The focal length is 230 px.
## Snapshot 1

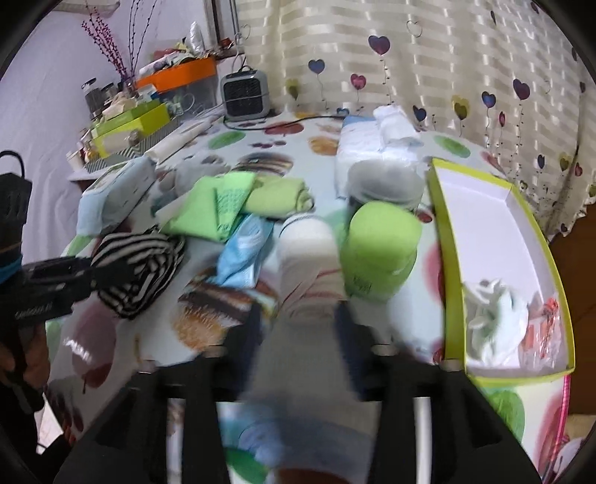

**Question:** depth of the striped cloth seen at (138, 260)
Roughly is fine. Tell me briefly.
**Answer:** Its depth is about 15 cm.

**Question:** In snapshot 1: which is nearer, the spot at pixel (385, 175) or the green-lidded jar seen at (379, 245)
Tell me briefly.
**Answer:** the green-lidded jar seen at (379, 245)

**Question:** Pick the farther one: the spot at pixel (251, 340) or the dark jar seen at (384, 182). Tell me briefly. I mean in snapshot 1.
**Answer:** Looks like the dark jar seen at (384, 182).

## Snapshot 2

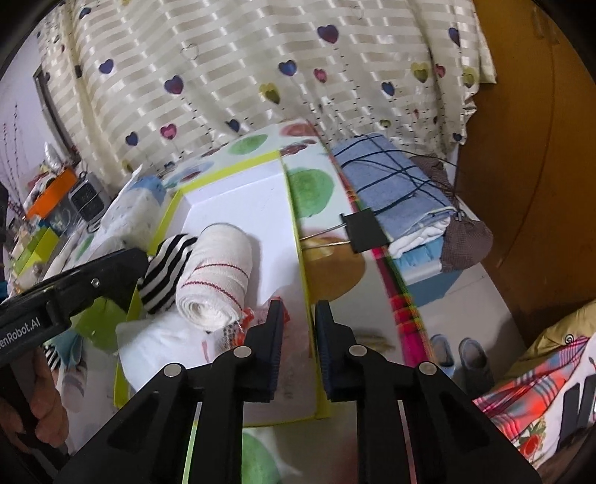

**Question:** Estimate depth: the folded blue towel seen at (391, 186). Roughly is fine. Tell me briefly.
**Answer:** Depth: 51 cm.

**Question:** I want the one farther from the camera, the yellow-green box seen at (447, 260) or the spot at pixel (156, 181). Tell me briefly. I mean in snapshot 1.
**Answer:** Farther: the spot at pixel (156, 181)

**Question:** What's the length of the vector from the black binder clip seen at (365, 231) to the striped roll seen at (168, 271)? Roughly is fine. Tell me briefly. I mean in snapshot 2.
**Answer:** roughly 17 cm

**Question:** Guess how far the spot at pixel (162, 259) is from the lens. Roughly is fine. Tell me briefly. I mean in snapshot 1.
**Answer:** Roughly 18 cm.

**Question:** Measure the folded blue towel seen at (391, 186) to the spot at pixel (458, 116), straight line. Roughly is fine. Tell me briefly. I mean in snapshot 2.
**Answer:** 39 cm

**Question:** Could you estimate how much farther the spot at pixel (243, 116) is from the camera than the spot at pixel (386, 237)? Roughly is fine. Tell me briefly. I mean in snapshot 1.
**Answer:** By about 36 cm.

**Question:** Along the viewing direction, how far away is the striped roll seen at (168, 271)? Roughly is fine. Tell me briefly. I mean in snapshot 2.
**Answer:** The camera is 16 cm from the striped roll seen at (168, 271).

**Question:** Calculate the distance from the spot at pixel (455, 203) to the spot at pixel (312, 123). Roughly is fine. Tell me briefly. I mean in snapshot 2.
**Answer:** Around 44 cm.

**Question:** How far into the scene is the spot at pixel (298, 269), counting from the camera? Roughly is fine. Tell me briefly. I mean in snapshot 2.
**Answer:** It's roughly 18 cm from the lens.

